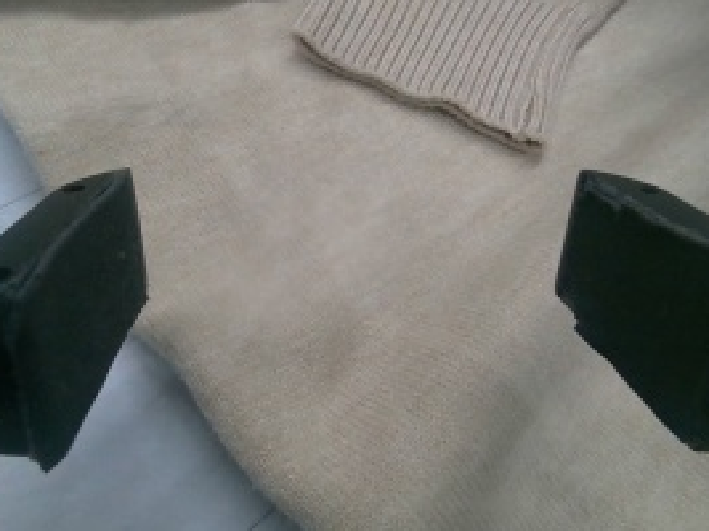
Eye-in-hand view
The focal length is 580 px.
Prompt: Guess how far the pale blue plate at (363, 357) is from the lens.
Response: not visible

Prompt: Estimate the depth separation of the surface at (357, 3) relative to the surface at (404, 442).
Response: 5.8 centimeters

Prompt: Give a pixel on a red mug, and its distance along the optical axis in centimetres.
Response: not visible

